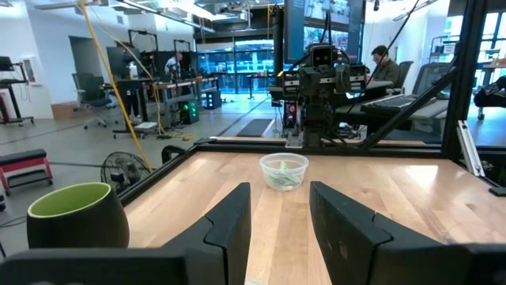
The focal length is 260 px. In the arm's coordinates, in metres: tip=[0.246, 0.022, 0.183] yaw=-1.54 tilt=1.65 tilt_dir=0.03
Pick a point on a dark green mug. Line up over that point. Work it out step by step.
Dark green mug: at (76, 217)
Spot straight below the gripper: below the picture
Gap right in the picture ≈ -0.211 m
Gap up in the picture ≈ 0.150 m
Picture right, in the arm's axes = (cos(yaw), sin(yaw)) = (cos(-1.54), sin(-1.54)) = (0.031, -1.000)
Picture up, in the arm's axes = (-sin(yaw), cos(yaw)) = (1.000, 0.031)
Move = gap right × picture right + gap up × picture up = -0.211 × (0.031, -1.000) + 0.150 × (1.000, 0.031) = (0.143, 0.216) m
Goal = tip + move = (0.246, 0.022) + (0.143, 0.216) = (0.389, 0.238) m
Length of the move = √(0.143² + 0.216²) = 0.259 m
Lined up to begin with (within 0.02 m)? 0.259 ≥ 0.02, so no
